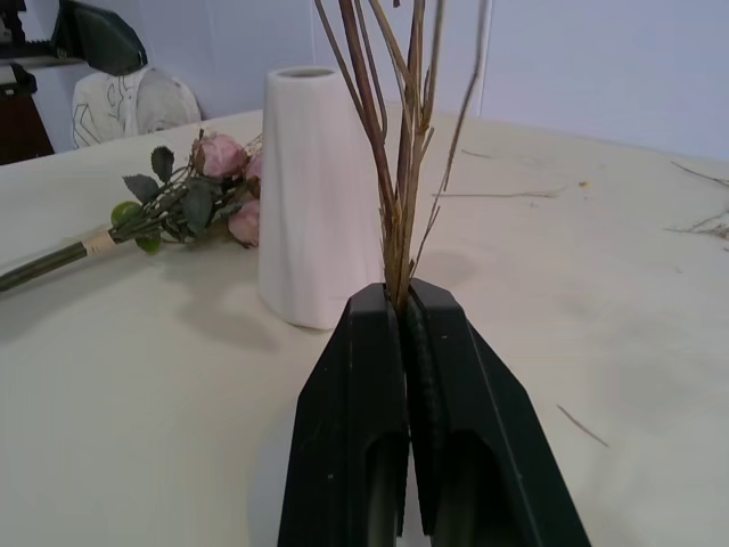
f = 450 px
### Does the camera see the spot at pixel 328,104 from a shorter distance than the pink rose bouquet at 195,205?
Yes.

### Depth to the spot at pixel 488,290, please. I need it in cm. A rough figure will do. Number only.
32

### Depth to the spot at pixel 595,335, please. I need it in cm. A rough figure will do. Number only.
28

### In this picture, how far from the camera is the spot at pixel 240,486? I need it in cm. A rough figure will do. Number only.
20

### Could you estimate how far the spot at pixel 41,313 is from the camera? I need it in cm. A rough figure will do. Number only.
31

